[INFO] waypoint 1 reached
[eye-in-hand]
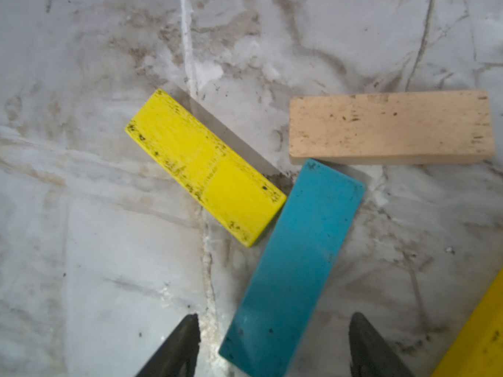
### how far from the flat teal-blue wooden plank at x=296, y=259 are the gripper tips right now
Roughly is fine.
Approximately 3 centimetres

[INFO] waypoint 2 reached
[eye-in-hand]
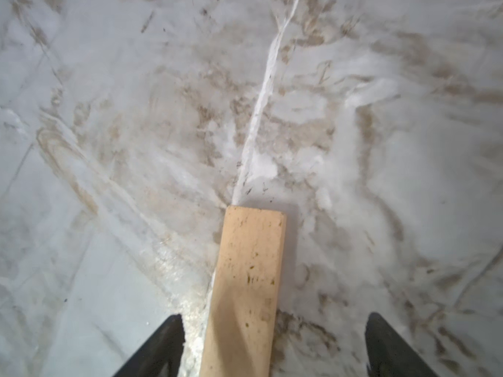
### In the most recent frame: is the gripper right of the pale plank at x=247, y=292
Yes

